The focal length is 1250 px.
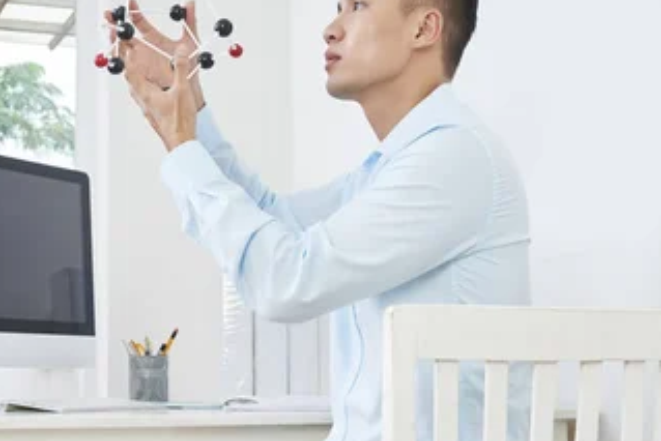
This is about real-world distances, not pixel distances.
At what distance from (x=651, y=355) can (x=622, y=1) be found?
791mm

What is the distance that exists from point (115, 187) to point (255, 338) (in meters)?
0.70

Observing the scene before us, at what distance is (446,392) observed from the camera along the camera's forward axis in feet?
4.24

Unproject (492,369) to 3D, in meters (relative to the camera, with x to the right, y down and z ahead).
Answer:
(0.17, 0.16, 1.33)

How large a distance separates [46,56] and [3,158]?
3.39 ft

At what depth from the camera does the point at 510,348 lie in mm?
1350

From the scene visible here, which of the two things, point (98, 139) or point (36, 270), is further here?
point (98, 139)

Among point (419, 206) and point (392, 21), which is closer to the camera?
point (419, 206)

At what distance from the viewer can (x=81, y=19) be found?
10.9 ft

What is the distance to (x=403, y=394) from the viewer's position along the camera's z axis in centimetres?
130

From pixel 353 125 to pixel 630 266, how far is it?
1.10 m

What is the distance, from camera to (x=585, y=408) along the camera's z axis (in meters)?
1.40

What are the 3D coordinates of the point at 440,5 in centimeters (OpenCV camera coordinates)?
(18, -35, 206)

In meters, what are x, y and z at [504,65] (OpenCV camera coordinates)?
(0.32, -0.29, 2.39)

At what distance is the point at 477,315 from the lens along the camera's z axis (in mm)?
1339

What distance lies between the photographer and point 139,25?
1.84m

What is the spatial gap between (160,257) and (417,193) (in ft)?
4.95

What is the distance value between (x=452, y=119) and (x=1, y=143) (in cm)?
174

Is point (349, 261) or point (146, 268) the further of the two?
point (146, 268)

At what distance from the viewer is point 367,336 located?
1839mm

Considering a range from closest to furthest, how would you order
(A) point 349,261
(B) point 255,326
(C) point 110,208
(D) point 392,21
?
(A) point 349,261 < (D) point 392,21 < (B) point 255,326 < (C) point 110,208

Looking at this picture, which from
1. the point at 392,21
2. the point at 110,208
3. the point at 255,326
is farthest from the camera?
the point at 110,208

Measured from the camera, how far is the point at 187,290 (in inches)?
122
